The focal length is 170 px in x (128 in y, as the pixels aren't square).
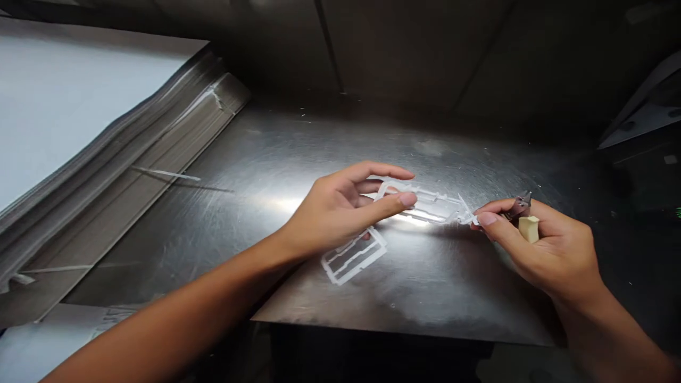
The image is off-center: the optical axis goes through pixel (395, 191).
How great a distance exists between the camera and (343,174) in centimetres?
15.1

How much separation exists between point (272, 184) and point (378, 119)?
260mm

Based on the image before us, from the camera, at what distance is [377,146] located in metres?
0.324

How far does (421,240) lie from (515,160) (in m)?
0.293

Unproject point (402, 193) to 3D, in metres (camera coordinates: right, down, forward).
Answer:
(0.006, 0.003, 0.153)

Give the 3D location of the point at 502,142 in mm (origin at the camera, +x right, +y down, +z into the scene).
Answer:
(230, -139, 364)

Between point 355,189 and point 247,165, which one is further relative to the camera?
point 247,165

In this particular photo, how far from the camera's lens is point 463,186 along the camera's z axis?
30.7cm

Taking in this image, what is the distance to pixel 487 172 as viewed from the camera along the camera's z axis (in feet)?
1.070

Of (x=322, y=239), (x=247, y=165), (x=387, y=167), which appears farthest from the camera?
(x=247, y=165)

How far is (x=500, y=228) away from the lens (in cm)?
15.8

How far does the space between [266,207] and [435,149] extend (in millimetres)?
323

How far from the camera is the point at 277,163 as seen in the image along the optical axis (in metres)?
0.294

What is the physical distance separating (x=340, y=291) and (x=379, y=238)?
0.137 meters

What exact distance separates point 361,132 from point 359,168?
225 millimetres

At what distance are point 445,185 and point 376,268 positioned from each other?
0.668 feet

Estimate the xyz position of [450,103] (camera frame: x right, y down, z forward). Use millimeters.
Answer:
(122, -257, 375)

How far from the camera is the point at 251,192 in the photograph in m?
0.268

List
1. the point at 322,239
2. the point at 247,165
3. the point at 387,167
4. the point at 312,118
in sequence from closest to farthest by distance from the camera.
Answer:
1. the point at 322,239
2. the point at 387,167
3. the point at 247,165
4. the point at 312,118

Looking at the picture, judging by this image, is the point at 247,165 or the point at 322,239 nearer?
the point at 322,239

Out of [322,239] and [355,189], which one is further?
[355,189]

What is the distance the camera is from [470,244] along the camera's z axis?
0.863ft

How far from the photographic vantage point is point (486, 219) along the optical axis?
17.0 centimetres
